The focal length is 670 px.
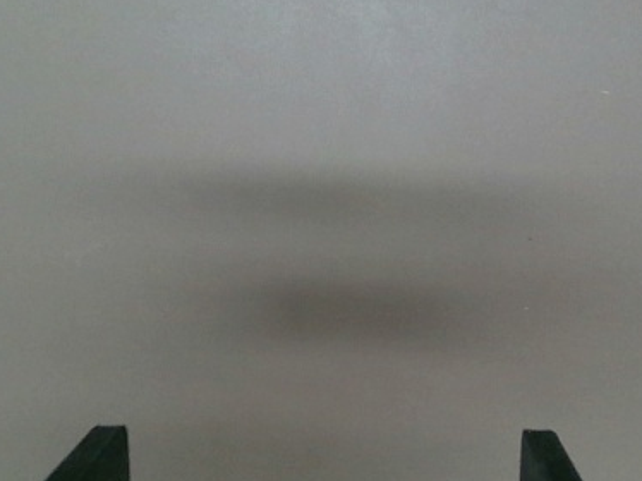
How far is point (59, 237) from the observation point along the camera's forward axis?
0.473m

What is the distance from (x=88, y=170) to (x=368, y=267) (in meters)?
0.202

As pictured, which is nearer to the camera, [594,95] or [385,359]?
[594,95]

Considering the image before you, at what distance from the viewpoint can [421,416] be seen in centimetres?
48.9

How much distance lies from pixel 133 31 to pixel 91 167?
96 millimetres

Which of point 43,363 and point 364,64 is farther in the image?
point 43,363

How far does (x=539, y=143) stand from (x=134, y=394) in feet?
1.105

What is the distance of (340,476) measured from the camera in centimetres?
50.3

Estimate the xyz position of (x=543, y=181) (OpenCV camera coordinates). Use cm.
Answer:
(15.3, -4.1, 44.6)

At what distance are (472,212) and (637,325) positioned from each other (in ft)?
0.480

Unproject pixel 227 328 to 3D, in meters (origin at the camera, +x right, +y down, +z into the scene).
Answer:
(-0.065, 0.062, 0.482)

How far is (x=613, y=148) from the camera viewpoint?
1.435 ft

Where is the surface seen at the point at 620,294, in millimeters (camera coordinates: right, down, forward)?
(213, 38, 461)

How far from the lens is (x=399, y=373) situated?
48.3 cm

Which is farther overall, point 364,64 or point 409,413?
point 409,413

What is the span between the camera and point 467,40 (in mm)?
428

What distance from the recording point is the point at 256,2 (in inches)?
16.94

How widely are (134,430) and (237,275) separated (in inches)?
6.31

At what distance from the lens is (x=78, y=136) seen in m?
0.457

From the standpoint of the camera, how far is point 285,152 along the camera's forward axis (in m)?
0.452

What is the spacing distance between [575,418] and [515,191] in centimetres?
17.9
